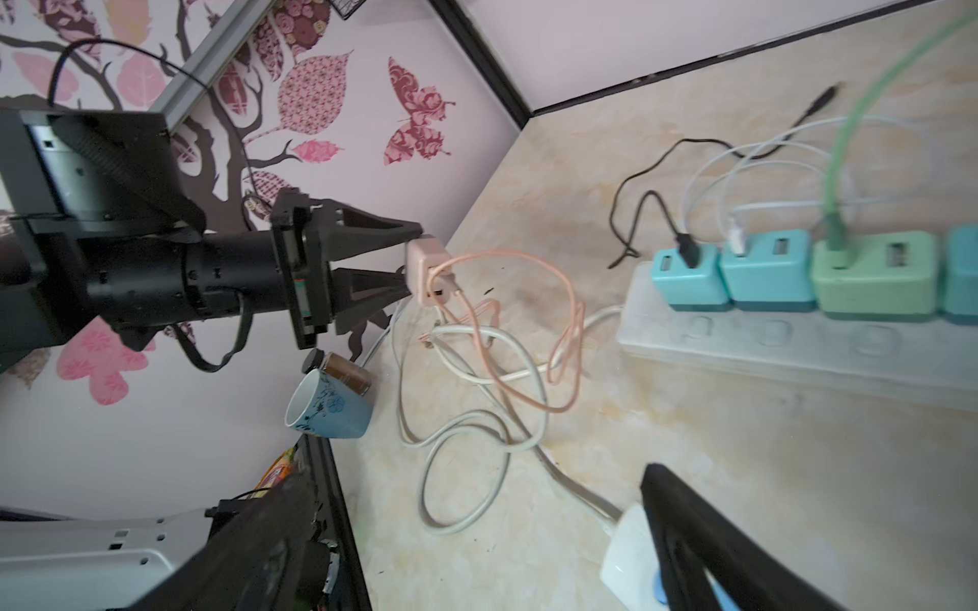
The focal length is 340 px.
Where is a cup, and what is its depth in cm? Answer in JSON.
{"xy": [327, 410], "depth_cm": 48.6}
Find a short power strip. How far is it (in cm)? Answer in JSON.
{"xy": [792, 351], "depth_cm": 20.5}
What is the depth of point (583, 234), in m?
0.427
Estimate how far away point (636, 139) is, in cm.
45.2
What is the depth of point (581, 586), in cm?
24.2
